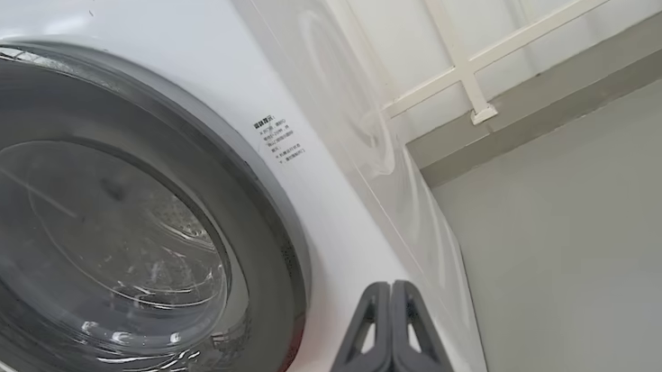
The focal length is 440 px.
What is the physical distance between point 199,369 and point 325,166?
1.034ft

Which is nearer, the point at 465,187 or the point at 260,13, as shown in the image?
the point at 260,13

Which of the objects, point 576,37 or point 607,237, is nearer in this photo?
point 607,237

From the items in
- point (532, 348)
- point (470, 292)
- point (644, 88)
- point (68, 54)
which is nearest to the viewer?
point (68, 54)

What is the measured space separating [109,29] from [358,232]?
0.289 metres

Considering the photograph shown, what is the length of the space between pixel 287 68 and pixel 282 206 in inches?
5.22

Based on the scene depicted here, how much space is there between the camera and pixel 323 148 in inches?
16.78

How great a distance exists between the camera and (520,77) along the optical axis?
1.255 meters

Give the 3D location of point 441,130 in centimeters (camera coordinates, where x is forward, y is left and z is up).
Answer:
(126.7, -31.7, 16.0)

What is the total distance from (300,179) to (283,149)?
0.034m

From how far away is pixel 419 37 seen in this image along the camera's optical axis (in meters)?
1.196

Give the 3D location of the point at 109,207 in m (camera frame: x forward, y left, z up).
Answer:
(0.529, 0.254, -0.026)

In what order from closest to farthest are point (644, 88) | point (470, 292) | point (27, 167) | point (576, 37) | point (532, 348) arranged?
point (27, 167) < point (532, 348) < point (470, 292) < point (644, 88) < point (576, 37)

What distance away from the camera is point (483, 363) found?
58.6 cm

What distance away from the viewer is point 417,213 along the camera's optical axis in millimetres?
654

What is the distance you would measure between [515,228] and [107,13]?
76.5 cm

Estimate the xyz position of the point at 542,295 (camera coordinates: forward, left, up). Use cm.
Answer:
(67.8, -34.3, -17.9)

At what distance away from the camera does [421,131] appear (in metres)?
1.302

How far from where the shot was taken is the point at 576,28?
3.861ft

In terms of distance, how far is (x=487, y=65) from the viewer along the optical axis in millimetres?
1126

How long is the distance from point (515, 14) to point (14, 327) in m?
1.224

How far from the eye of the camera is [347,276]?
0.485 metres

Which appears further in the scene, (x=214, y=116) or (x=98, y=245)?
(x=98, y=245)
